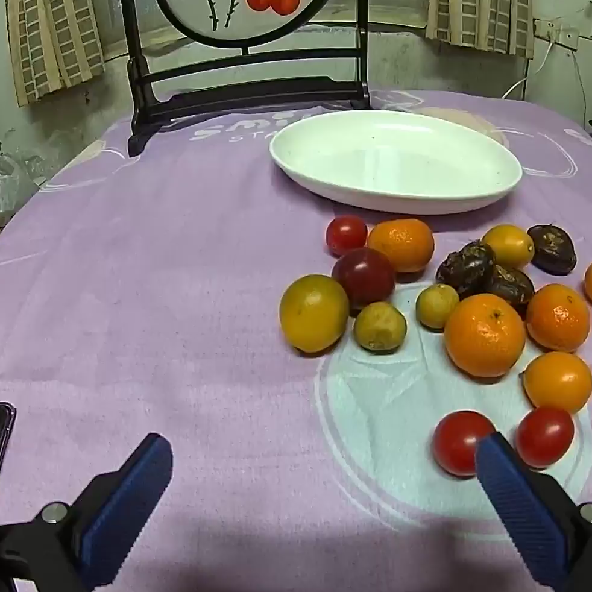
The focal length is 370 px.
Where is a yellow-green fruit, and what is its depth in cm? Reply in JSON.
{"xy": [435, 304], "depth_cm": 20.7}
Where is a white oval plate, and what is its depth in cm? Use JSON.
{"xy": [375, 160], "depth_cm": 37.1}
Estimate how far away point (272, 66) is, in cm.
92.3
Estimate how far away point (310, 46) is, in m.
0.882
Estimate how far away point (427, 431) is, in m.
0.172
